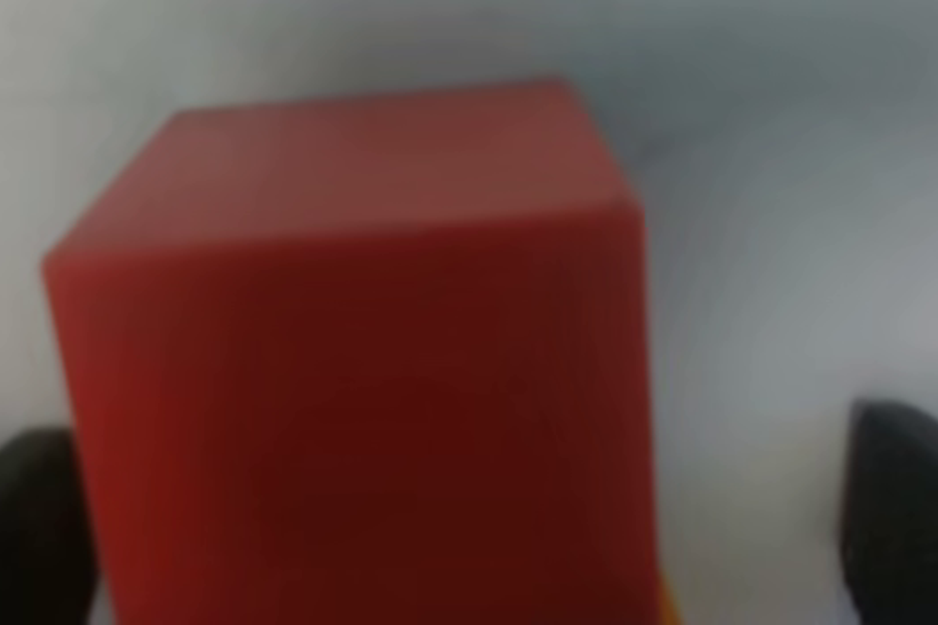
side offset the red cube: 0.3 in to the left.
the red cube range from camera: 2.9 in.
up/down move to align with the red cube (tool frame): 1.4 in up.
